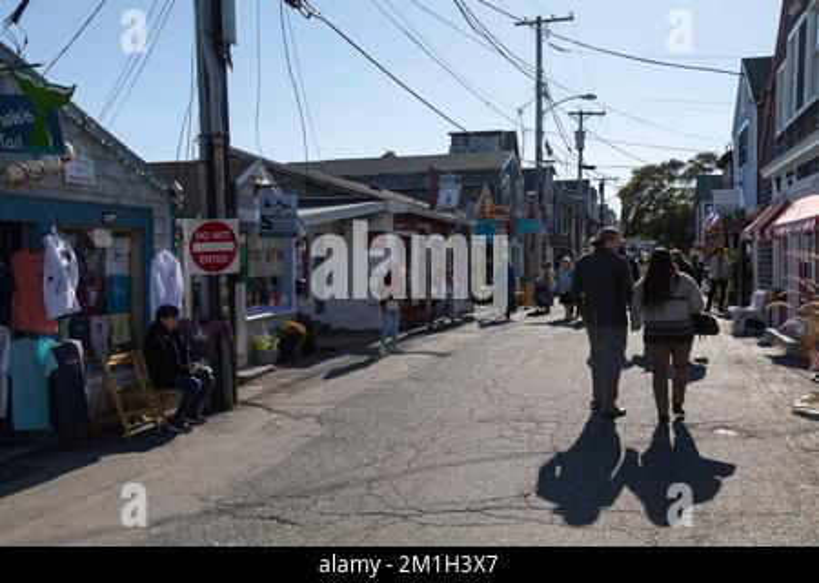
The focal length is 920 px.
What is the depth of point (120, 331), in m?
10.383
